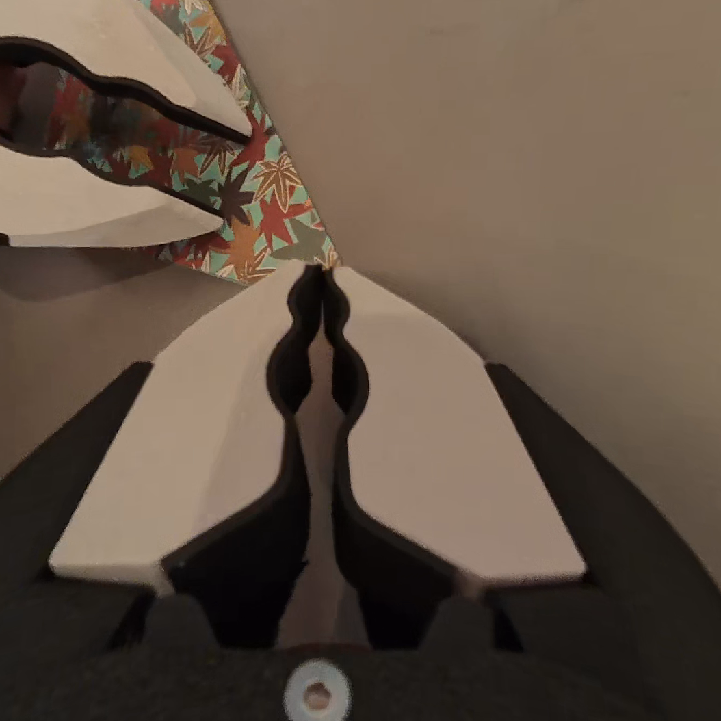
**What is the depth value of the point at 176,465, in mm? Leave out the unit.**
75

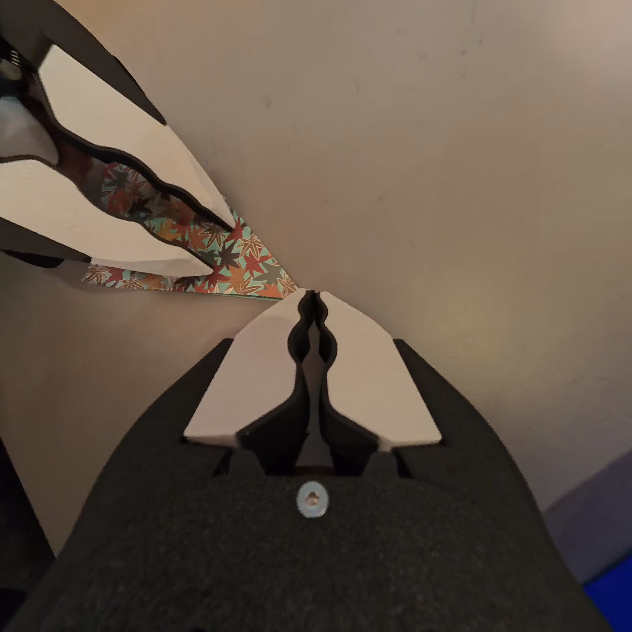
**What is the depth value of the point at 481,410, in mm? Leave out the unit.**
135

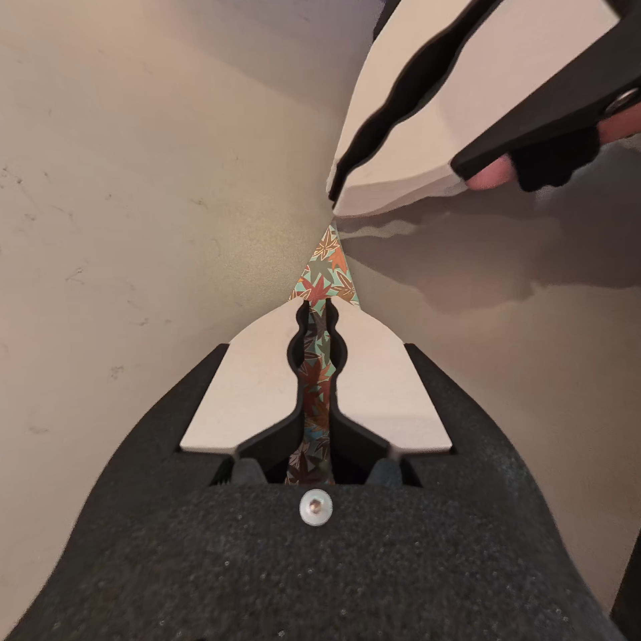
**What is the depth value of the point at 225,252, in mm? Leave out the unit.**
149

